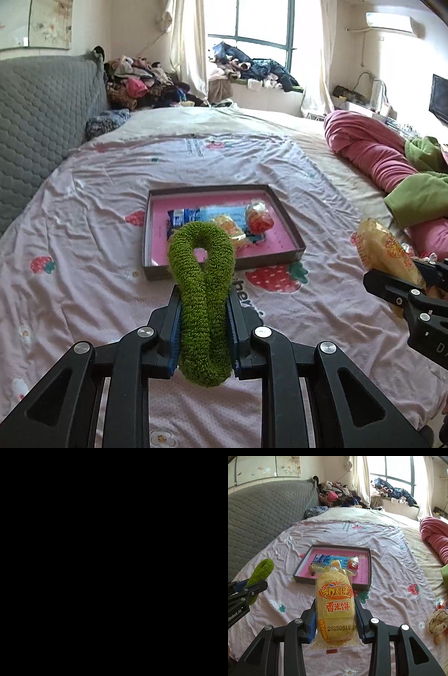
Query: Between the blue wrapper at <196, 215> and the point at <286, 356>, which is nearer the lens?
Result: the point at <286, 356>
Query: Between the point at <386, 270> and the shallow dark tray at <293, 237>, which is nearer the lens?
Result: the point at <386, 270>
Query: Between the small orange-red sweet at <257, 216> and the point at <360, 140>, which is nearer the lens?
Result: the small orange-red sweet at <257, 216>
Query: Between the point at <178, 104> and the point at <190, 229>, which is nearer the lens?
Result: the point at <190, 229>
Query: Between the point at <131, 213> and the point at <289, 89>, which is nearer the lens?
Result: the point at <131, 213>
